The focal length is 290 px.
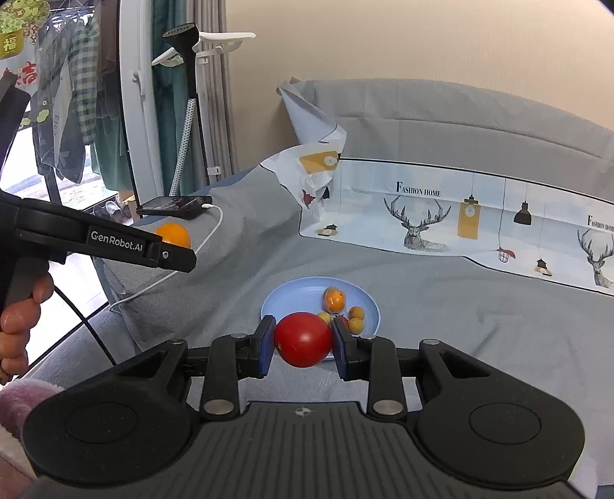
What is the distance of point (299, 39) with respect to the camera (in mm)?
821

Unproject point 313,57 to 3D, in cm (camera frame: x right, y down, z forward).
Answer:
(3.0, -69.9, 83.9)

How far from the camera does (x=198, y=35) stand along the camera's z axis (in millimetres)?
610

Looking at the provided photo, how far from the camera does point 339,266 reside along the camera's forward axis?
0.614 meters

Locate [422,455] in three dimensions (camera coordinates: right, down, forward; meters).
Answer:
(0.022, 0.038, 0.041)

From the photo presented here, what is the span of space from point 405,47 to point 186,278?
898 mm

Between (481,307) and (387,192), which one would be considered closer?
(481,307)

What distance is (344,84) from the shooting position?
2.379ft

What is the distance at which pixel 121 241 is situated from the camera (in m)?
0.142

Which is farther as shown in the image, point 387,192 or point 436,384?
point 387,192

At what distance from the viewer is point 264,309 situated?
0.470m

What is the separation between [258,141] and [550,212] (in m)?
1.074

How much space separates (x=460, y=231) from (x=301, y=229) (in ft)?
1.433

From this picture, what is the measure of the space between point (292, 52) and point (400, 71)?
15.69 inches

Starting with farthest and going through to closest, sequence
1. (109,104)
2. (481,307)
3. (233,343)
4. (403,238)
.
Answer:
(109,104)
(403,238)
(481,307)
(233,343)

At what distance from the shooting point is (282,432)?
5.0cm

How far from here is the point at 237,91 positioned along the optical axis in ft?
3.374

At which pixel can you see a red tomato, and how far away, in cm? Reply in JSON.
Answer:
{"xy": [303, 340], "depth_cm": 12.3}
